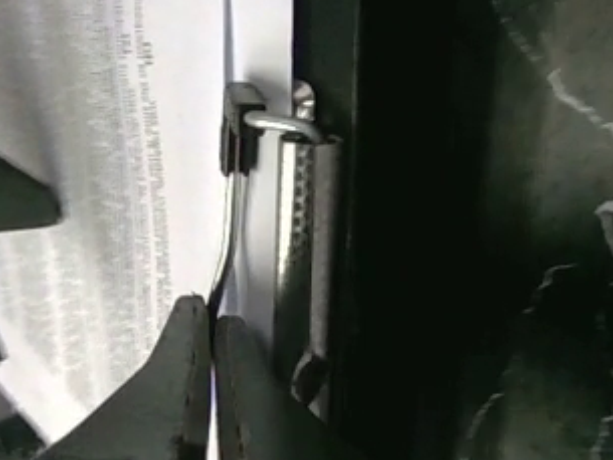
Distance of the spot at pixel (224, 157) from the lens?
About 150 mm
Am I right that the spot at pixel (501, 356) is closer to the camera than the spot at pixel (242, 25), or not?
Yes
Say the depth of the spot at pixel (390, 123).
About 132 mm
I'd like the distance from the camera to the spot at pixel (549, 358).
About 119 mm
Depth comparison between the spot at pixel (81, 159) and the spot at pixel (320, 217): which is farther?
The spot at pixel (81, 159)
how far away is the spot at pixel (242, 25) from the spot at pixel (224, 157)
About 26 mm
What's the spatial distance between the spot at pixel (549, 358) and the spot at pixel (81, 159)?
About 159 mm
Any idea how far the spot at pixel (501, 356) is from the spot at pixel (320, 217)?
About 37 mm
